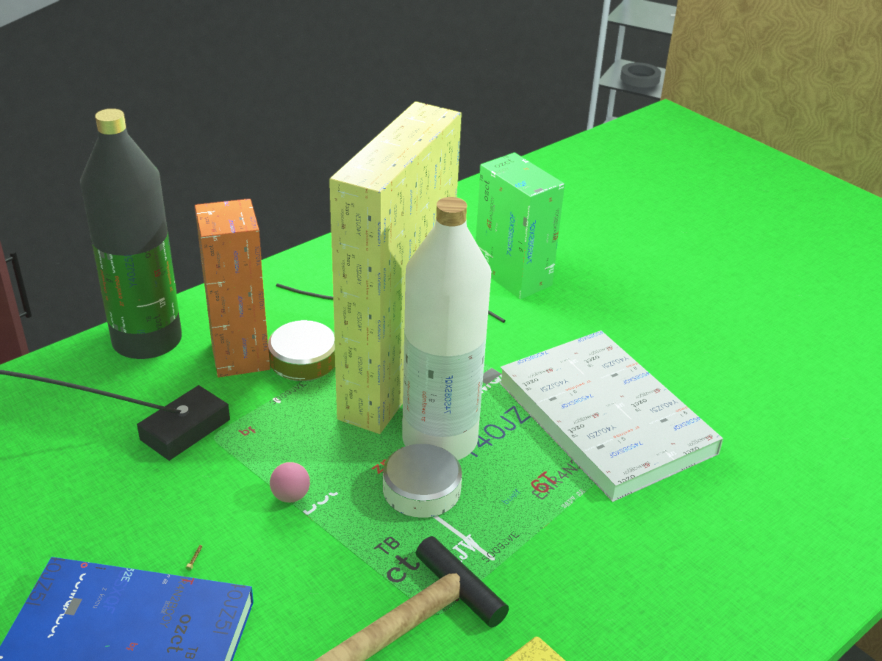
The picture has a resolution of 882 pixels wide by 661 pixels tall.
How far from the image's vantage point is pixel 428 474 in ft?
3.719

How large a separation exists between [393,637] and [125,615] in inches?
9.87

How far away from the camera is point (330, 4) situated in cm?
476.3

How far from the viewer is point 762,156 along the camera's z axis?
5.937ft

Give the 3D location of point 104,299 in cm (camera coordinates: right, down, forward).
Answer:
(-40.7, -3.8, 128.6)

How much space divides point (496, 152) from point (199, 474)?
2.709 metres

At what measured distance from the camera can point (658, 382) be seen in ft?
4.209

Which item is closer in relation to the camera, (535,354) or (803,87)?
(535,354)

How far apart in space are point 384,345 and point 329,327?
0.244m

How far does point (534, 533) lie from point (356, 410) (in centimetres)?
25.3

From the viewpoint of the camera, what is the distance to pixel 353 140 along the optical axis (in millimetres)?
3751

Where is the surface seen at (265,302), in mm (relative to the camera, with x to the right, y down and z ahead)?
(-236, -38, 1426)

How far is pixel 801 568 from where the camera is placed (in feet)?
3.594

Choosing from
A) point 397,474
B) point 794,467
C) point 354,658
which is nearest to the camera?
point 354,658

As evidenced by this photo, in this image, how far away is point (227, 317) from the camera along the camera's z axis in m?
1.249

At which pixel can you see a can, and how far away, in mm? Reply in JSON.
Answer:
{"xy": [302, 350], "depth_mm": 1291}

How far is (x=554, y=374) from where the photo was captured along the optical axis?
50.70 inches

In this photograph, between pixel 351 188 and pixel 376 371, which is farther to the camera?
pixel 376 371
